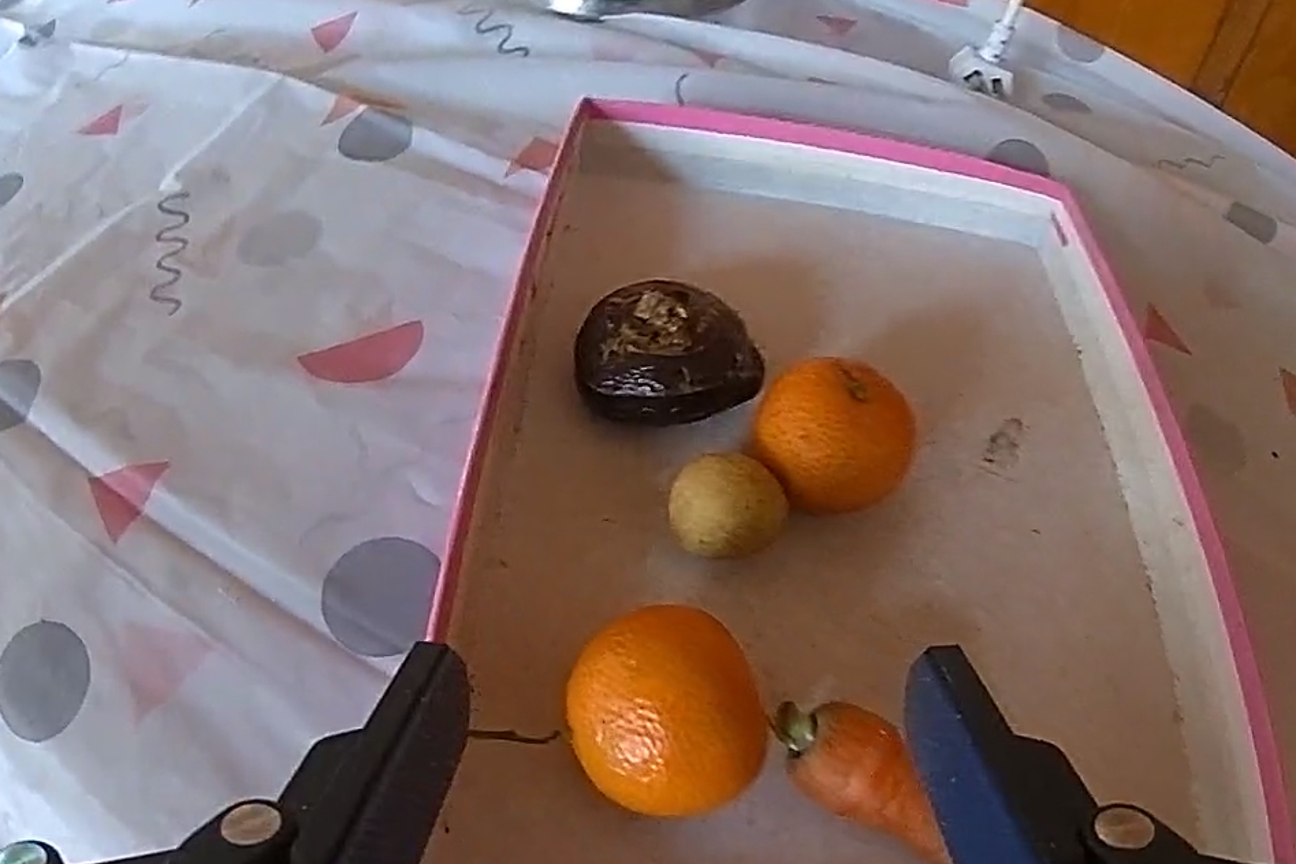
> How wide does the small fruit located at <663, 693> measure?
~35mm
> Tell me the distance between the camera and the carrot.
~154mm
